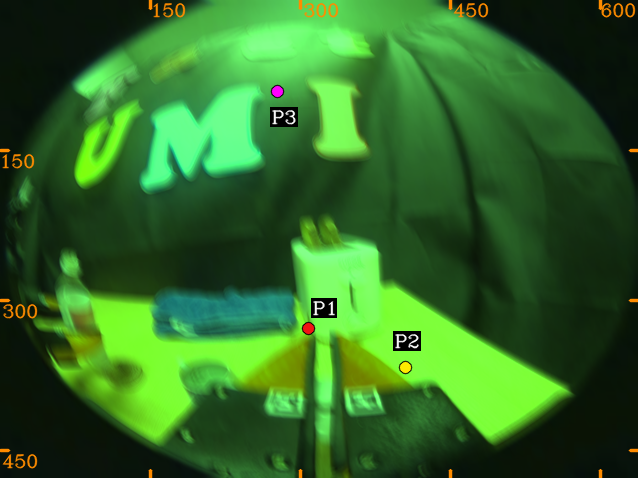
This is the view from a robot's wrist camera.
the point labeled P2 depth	8.1 inches
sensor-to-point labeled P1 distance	14.3 inches
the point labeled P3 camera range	18.6 inches
